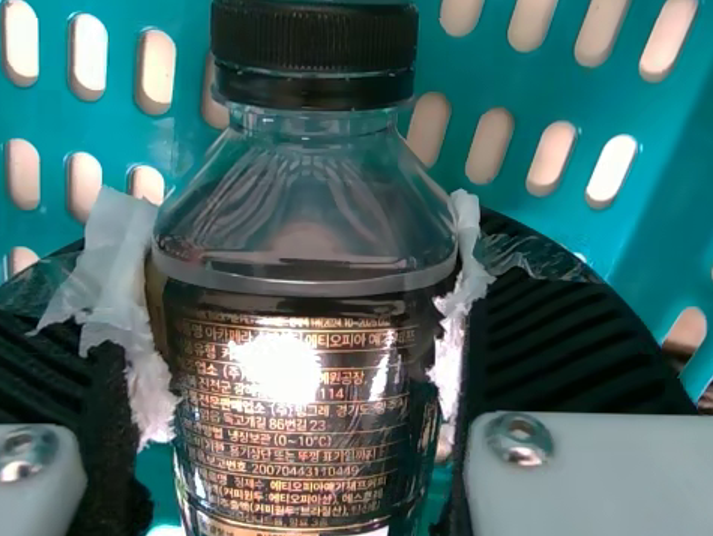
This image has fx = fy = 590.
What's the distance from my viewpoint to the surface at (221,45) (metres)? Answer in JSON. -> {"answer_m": 0.100}
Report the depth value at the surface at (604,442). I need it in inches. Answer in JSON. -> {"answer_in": 2.7}
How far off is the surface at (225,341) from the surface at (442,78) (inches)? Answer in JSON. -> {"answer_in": 3.6}
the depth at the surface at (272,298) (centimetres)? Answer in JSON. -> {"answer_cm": 9.9}
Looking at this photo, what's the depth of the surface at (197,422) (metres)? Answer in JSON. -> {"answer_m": 0.111}
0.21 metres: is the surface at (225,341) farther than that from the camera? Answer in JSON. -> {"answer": false}
